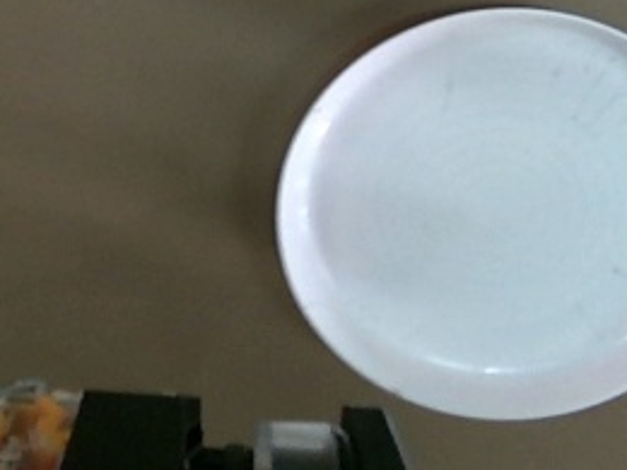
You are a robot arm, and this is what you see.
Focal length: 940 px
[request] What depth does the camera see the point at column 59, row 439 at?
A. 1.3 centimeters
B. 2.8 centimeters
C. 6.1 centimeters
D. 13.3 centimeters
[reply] D
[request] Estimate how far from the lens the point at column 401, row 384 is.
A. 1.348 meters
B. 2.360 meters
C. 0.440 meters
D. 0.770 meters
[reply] C
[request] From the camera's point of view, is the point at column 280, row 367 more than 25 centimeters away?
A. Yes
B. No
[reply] A
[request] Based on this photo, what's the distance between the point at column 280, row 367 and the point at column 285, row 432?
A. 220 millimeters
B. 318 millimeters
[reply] B
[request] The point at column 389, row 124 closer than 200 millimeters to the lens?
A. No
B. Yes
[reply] A
